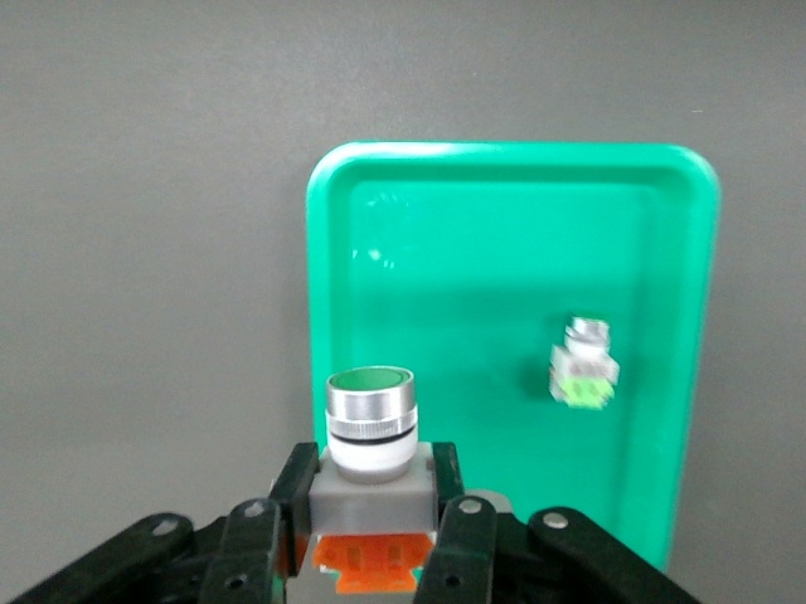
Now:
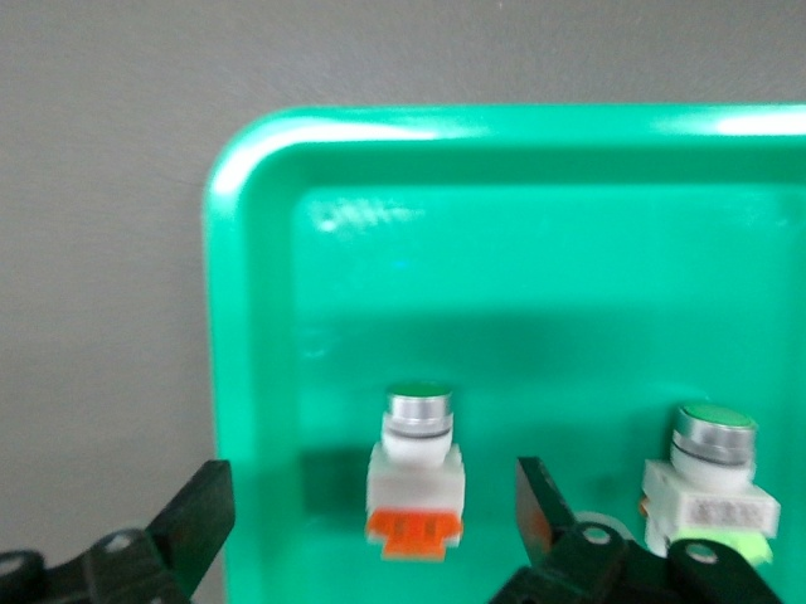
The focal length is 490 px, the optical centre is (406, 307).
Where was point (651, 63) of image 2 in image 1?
[563, 110]
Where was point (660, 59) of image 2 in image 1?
[568, 108]
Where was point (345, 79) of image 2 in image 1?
[382, 117]
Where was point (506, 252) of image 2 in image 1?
[474, 221]
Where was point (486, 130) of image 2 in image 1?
[461, 156]
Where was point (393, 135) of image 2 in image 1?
[410, 158]
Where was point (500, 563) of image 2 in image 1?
[467, 404]
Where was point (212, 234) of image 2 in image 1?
[310, 210]
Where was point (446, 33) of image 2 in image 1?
[442, 90]
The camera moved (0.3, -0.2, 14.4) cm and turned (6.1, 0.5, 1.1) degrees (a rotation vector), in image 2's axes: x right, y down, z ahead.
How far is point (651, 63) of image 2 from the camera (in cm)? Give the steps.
Match in image 1: (563, 110)
Lens distortion: small
Corrected for the turn = (563, 110) rotated by (-6.1, -0.5, -1.1) degrees = (550, 166)
Parallax in y = 166 - 63 = 103 px
Pixels from centre = 166 - 307 = -141 px
Depth = (focal length * move down - pixels from centre * move ahead) / parallax = (490 * (-0.2) - (-141) * 14.4) / 103 = (-98 - (-2030.4)) / 103 = 1932.4 / 103 = 18.8 cm
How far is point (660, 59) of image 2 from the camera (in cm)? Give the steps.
Match in image 1: (568, 108)
Lens distortion: small
Corrected for the turn = (568, 108) rotated by (-6.1, -0.5, -1.1) degrees = (554, 164)
Parallax in x = 554 - 660 = -106 px
Pixels from centre = 554 - 406 = 148 px
Depth = (focal length * move right - pixels from centre * move ahead) / parallax = (490 * 0.3 - 148 * 14.4) / (-106) = (147 - 2131.2) / (-106) = -1984.2 / (-106) = 18.7 cm
